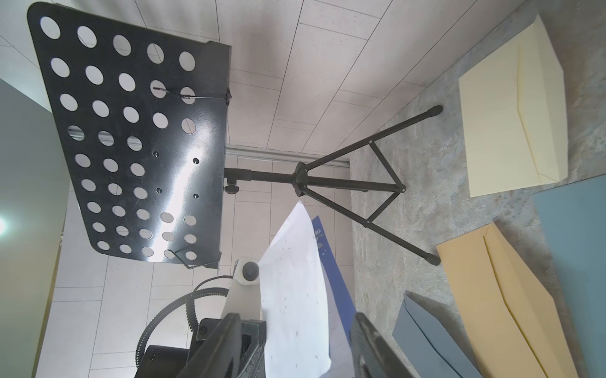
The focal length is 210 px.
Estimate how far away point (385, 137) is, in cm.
62.3
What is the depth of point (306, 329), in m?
0.145
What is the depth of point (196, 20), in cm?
36.1
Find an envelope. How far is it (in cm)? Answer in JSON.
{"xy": [512, 87], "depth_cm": 32.7}
